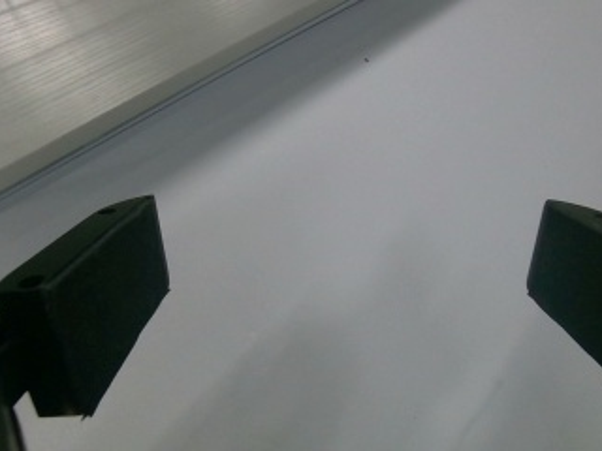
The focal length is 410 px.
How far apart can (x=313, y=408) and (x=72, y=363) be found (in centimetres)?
8.4

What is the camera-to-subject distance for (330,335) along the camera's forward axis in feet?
0.47

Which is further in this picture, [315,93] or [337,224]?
[315,93]

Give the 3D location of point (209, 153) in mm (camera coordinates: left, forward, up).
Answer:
(43, 195, 34)

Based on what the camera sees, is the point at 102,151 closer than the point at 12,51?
Yes

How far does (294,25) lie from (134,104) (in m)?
0.11

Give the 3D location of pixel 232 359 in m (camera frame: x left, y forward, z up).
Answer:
(0.023, 0.141, -0.046)

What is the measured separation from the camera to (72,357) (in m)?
0.07

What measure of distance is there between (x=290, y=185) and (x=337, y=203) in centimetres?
2.3

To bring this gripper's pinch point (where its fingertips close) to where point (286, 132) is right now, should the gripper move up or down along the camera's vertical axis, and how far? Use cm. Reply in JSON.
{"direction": "up", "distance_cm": 4.8}

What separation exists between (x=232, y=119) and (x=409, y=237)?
107 mm

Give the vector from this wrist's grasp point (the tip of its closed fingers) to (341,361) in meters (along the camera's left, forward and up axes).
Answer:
(0.001, 0.028, -0.045)

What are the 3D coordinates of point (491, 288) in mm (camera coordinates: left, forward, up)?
(-73, 153, -24)

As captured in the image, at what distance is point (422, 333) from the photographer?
14.4cm

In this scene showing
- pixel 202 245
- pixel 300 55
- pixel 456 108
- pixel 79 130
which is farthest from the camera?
pixel 300 55

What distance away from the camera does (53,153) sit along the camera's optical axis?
18.3cm

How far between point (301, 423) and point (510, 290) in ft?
0.30

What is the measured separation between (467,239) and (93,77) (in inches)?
7.59

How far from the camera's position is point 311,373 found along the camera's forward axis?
0.450ft

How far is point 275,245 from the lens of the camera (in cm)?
16.6

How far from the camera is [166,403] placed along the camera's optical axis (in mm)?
133

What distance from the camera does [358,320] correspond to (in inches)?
5.79

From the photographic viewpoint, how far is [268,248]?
0.17m

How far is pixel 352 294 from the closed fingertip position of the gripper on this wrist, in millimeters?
49

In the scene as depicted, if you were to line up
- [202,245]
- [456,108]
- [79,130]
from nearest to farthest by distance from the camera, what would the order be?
[202,245] → [79,130] → [456,108]

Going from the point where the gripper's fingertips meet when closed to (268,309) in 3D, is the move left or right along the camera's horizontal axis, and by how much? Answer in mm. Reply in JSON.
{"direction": "left", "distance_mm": 27}

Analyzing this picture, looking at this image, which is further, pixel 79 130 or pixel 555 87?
pixel 555 87
